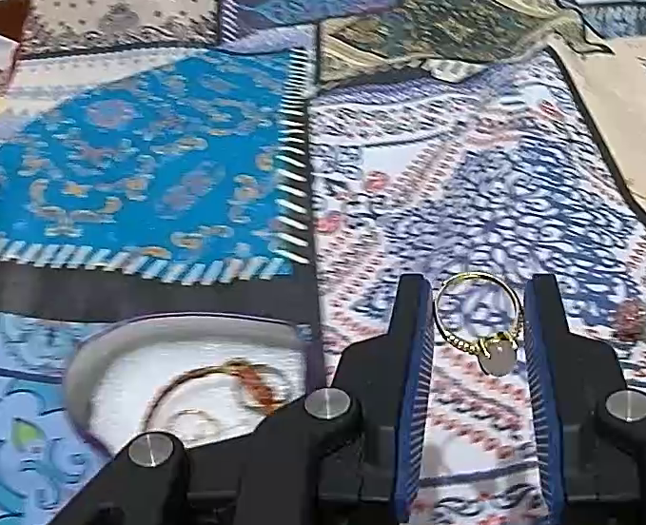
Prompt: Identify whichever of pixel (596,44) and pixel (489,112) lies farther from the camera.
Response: pixel (596,44)

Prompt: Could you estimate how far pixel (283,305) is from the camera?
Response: 0.279 metres

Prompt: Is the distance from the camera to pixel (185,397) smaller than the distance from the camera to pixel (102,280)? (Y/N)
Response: Y

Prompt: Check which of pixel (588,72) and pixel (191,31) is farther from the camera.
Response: pixel (191,31)

